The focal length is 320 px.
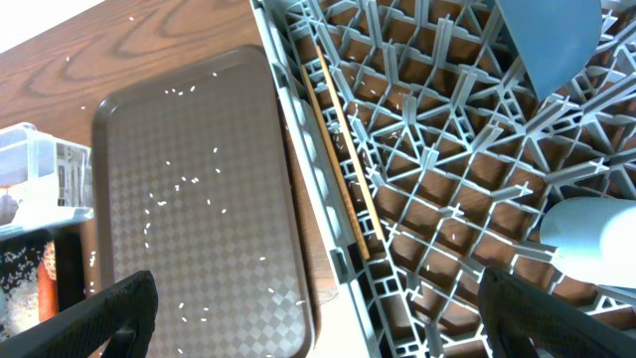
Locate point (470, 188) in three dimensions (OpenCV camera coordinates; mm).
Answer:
(163, 12, 336)

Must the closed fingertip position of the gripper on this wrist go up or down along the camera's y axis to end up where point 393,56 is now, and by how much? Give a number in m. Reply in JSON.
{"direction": "up", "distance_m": 0.151}

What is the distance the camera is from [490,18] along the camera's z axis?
31.7 cm

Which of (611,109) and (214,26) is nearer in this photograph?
(611,109)

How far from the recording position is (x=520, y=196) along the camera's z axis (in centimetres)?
31.3

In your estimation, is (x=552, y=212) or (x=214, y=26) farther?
(x=214, y=26)

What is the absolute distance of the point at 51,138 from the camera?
1.412ft

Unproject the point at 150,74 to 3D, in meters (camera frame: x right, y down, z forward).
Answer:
(-0.252, -0.158, 0.491)

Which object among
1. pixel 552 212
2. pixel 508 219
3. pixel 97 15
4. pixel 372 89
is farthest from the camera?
pixel 97 15

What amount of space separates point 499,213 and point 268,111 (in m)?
0.292

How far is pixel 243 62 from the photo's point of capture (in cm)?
44.2

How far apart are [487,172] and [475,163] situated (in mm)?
15

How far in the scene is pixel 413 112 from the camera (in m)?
0.338

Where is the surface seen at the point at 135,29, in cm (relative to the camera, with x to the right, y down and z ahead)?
(-28.7, -23.7, 51.2)

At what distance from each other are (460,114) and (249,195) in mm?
265

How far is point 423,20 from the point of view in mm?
357

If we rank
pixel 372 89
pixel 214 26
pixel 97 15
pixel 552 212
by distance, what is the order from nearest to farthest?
pixel 552 212, pixel 372 89, pixel 214 26, pixel 97 15

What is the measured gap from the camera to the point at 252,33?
44.9 cm

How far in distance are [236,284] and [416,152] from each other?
268mm

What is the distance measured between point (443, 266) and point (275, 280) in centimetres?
19.1

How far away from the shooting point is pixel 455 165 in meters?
0.343

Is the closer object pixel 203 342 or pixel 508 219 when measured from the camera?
pixel 508 219

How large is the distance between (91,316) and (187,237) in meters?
0.384

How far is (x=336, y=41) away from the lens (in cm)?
40.0

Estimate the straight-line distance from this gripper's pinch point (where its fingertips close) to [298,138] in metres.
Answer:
0.216

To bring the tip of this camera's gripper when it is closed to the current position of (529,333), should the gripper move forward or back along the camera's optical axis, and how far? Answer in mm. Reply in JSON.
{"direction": "back", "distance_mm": 23}

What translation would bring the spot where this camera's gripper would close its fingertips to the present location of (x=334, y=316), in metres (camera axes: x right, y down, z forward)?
(0.022, 0.123, 0.270)
